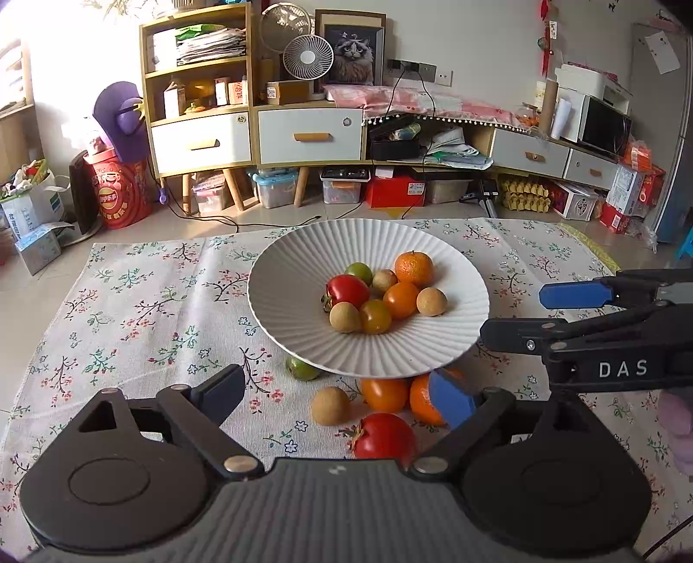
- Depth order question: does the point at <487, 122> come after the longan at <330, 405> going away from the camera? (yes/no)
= yes
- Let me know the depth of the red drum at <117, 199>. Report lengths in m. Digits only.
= 1.029
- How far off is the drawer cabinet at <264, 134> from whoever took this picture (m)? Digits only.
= 0.979
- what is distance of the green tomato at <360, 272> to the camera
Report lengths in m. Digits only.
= 0.302
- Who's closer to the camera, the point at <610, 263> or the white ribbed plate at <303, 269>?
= white ribbed plate at <303, 269>
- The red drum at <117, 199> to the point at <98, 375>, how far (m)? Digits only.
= 1.135
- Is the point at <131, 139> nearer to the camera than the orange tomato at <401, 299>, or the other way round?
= orange tomato at <401, 299>
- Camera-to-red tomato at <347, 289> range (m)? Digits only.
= 0.273
